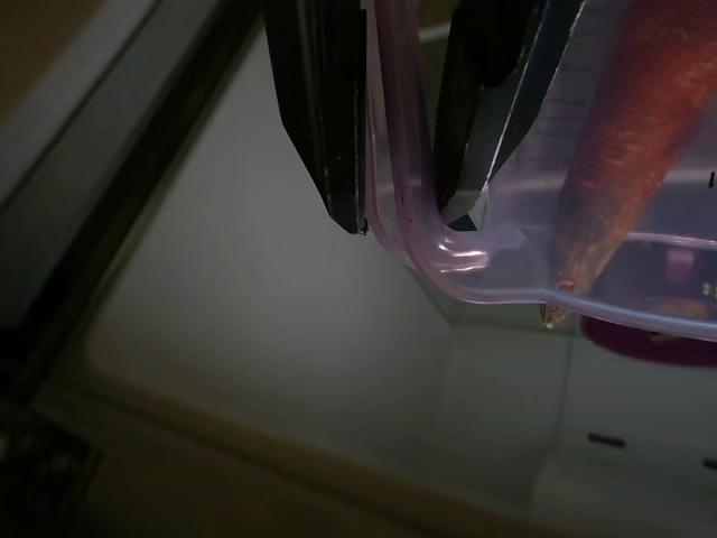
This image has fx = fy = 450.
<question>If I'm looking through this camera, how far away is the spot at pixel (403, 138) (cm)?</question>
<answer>8.7 centimetres</answer>
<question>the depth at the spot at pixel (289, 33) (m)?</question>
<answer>0.063 metres</answer>
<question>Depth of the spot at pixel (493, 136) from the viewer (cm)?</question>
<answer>7.3 centimetres</answer>
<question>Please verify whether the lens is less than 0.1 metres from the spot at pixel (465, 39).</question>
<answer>Yes</answer>
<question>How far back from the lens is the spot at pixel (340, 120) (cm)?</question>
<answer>7.2 centimetres</answer>
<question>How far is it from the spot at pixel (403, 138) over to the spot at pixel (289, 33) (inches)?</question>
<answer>1.2 inches</answer>
